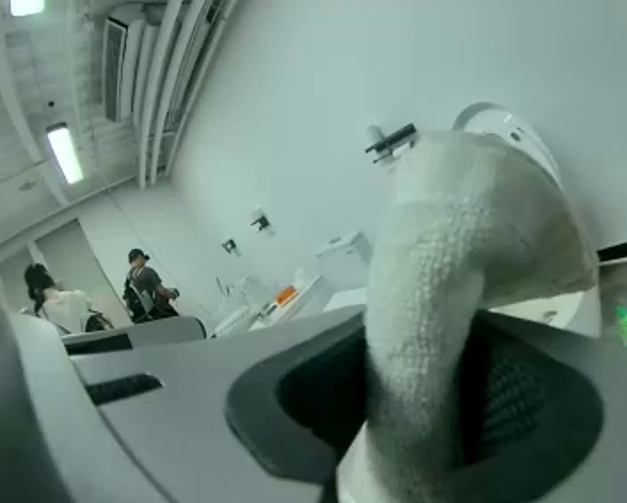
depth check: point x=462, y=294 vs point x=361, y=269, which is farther Point x=361, y=269.
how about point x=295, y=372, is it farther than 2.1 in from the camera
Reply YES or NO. YES.
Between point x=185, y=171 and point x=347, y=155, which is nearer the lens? Point x=347, y=155.
